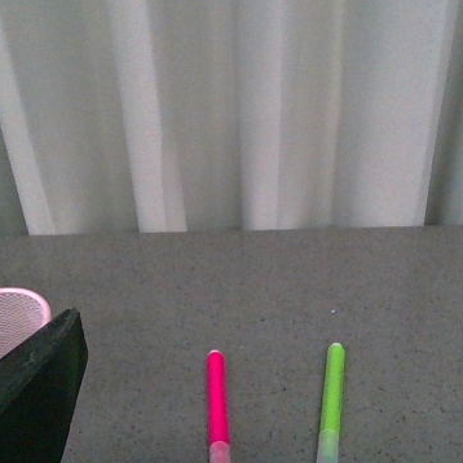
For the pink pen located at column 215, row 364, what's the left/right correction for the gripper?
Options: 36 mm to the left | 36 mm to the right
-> 36 mm to the left
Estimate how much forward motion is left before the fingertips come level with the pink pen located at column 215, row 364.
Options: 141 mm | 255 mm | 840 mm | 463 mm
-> 255 mm
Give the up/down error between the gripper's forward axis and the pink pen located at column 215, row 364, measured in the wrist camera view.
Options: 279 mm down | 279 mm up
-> 279 mm down
